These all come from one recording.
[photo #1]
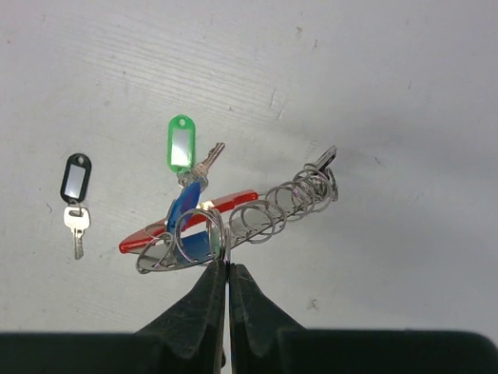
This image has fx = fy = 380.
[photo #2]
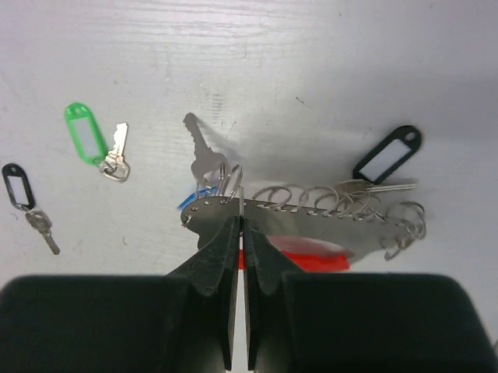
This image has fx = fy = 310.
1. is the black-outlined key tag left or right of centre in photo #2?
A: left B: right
B
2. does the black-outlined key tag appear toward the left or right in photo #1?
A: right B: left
B
